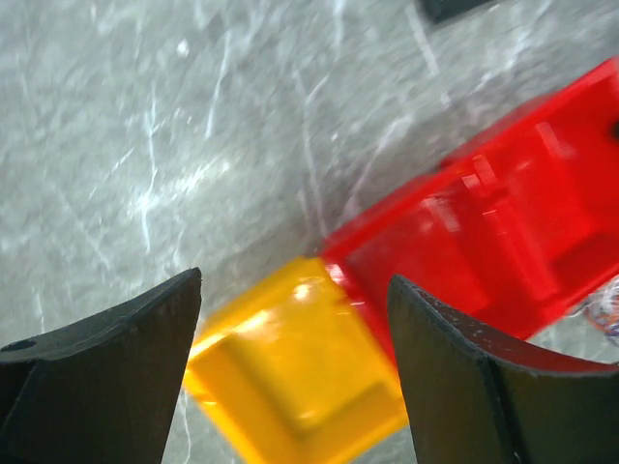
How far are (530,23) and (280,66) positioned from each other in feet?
0.713

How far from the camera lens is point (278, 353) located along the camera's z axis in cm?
33.0

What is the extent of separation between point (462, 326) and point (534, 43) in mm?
337

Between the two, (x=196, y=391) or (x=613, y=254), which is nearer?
(x=196, y=391)

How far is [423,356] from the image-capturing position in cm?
10.2

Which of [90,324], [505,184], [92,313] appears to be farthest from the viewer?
[505,184]

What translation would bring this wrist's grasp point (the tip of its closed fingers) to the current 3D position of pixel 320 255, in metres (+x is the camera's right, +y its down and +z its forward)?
(0.014, -0.004, 0.100)

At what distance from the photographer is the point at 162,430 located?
0.111 m

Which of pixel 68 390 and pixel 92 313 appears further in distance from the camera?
pixel 92 313

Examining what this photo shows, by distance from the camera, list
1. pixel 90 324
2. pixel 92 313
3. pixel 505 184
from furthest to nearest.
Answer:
pixel 505 184, pixel 92 313, pixel 90 324

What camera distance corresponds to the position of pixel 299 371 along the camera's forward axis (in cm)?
33.5

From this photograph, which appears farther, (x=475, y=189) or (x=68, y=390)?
(x=475, y=189)

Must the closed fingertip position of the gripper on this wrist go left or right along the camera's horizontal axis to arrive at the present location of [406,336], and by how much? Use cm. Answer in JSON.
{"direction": "right", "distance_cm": 3.7}

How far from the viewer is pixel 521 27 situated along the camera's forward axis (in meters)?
0.319

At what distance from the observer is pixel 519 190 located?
1.110ft

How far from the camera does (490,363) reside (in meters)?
0.066

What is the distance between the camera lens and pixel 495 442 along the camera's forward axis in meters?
0.066

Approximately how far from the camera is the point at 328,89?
1.006 ft

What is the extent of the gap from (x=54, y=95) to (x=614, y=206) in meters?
0.467

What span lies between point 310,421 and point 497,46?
1.205 ft

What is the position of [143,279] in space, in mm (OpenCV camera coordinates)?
(-135, 37, 309)

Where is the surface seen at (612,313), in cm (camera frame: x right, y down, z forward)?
(30.2, 7.9, 37.1)

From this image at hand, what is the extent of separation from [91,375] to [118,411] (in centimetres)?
1.7

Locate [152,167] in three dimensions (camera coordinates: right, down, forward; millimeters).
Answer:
(-123, -53, 298)

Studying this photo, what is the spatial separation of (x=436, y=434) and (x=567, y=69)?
0.365 meters

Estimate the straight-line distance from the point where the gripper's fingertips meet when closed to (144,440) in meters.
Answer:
0.073

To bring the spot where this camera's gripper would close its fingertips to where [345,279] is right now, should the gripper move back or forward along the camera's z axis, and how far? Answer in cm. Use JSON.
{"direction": "forward", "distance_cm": 10.6}
